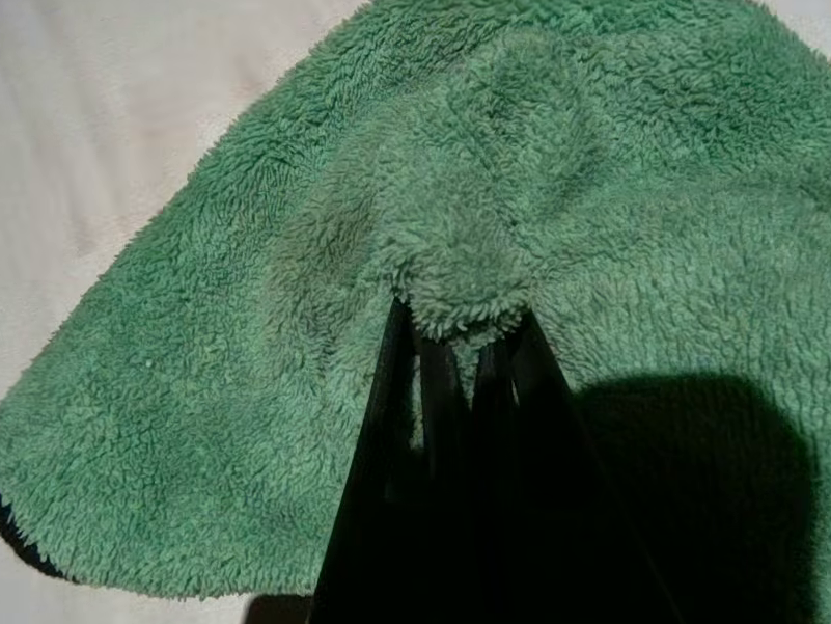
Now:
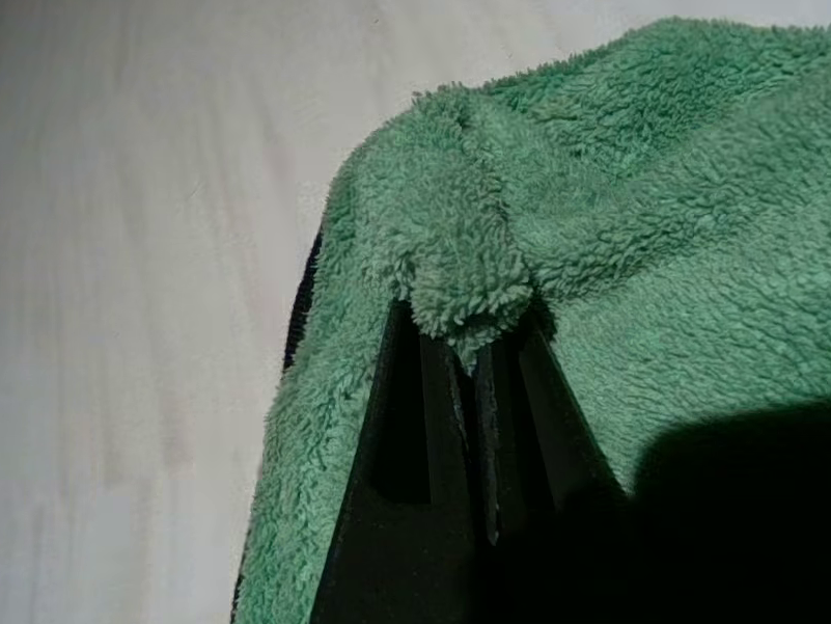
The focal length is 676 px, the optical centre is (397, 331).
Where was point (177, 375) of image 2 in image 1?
out of view
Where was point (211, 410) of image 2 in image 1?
[2, 242]
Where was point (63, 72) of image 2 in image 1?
out of view
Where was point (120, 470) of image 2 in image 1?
out of view
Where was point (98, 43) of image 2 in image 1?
out of view
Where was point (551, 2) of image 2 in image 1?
out of view
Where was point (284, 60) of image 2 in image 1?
out of view
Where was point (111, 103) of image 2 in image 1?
out of view
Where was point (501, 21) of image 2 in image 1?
out of view
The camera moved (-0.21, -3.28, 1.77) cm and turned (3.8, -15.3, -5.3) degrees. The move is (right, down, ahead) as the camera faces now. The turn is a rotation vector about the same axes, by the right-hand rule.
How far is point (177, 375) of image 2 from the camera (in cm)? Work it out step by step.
Same point in image 1: out of view, so can't triangulate
Depth by eye ~ 15.6 cm
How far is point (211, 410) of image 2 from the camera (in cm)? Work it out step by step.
Same point in image 1: (2, 242)
Lens distortion: small
Without the rotation = (2, 242) rotated by (-3.8, 15.3, 5.3) degrees = (224, 270)
Shift in y = 270 - 410 = -140 px
Pixels from centre = 270 - 331 = -61 px
Depth = (focal length * move down - pixels from centre * move ahead) / shift = (676 * (-3.28) - (-61) * 1.77) / (-140) = (-2217.28 - (-107.97)) / (-140) = -2109.31 / (-140) = 15.1 cm
